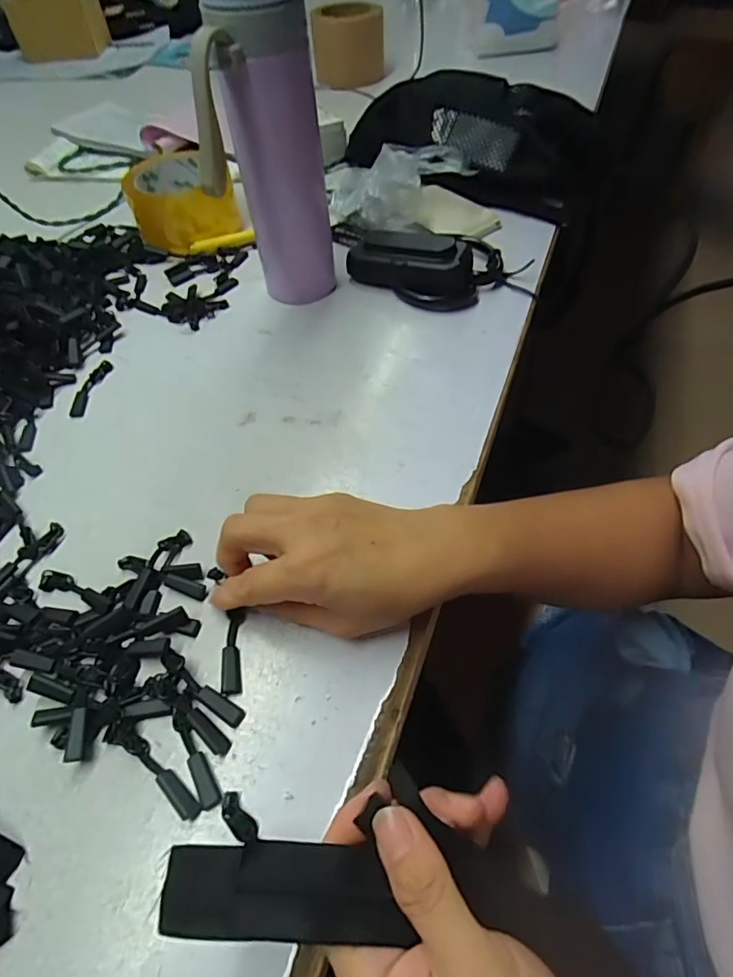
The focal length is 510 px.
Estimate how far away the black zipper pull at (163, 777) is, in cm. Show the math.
Opposite edges: (110, 725), (199, 816)
Physical size: about 6.0 cm
Size in pixels = sqrt((199 - 110)^2 + (816 - 725)^2) = 127 px
Depth = focal length * physical size / size in pixels = 510 * 6.0 / 127 = 24.1 cm
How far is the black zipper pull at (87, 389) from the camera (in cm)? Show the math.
Opposite edges: (107, 360), (71, 418)
Physical size: about 5.4 cm
Size in pixels = sqrt((107 - 71)^2 + (418 - 360)^2) = 68 px
Depth = focal length * physical size / size in pixels = 510 * 5.4 / 68 = 40.5 cm
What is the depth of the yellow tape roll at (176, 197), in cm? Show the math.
Opposite edges: (149, 156), (189, 253)
Physical size: about 10.7 cm
Size in pixels = sqrt((189 - 149)^2 + (253 - 156)^2) = 105 px
Depth = focal length * physical size / size in pixels = 510 * 10.7 / 105 = 52.0 cm
